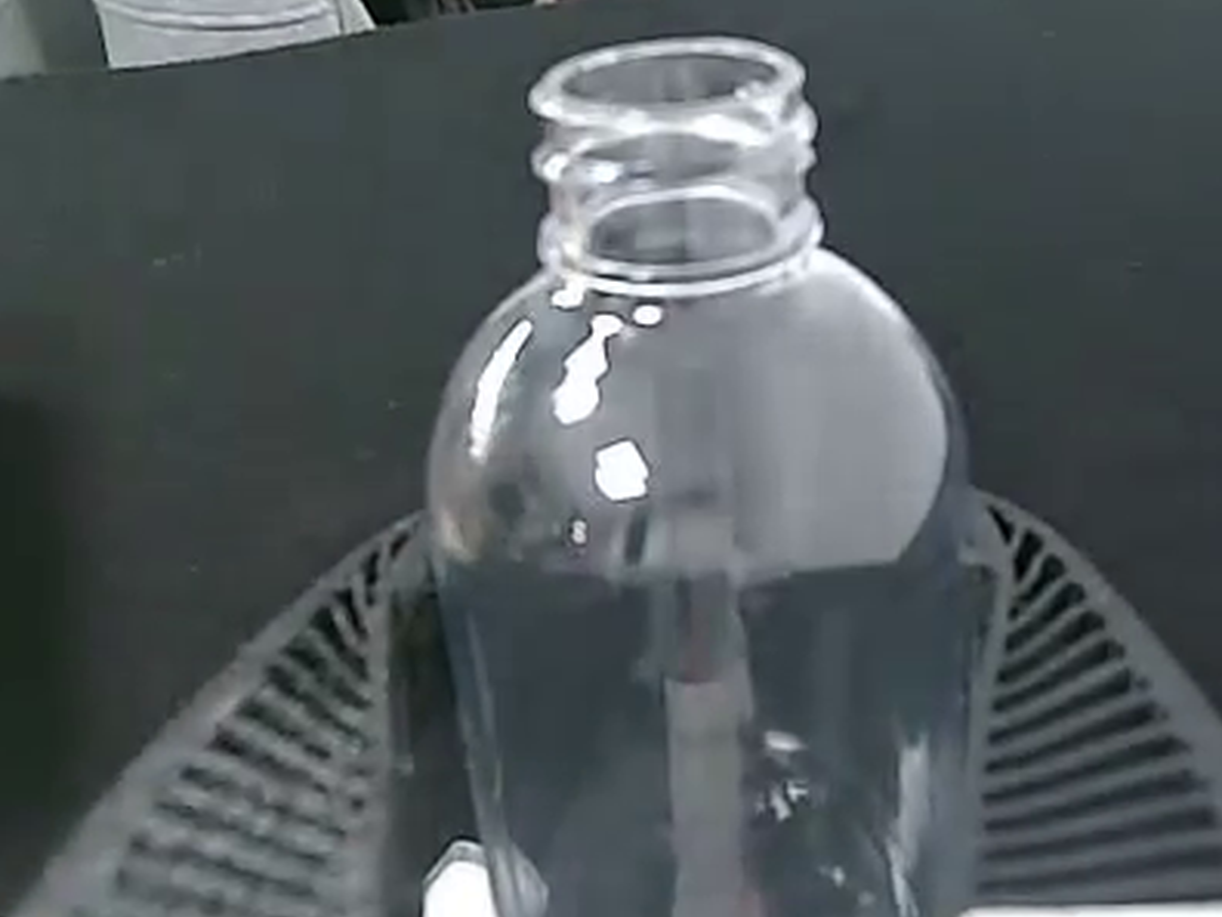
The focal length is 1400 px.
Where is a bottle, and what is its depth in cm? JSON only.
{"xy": [717, 597], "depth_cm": 10.2}
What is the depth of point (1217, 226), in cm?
34.7
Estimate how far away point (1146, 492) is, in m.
0.29
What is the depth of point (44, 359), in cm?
34.5
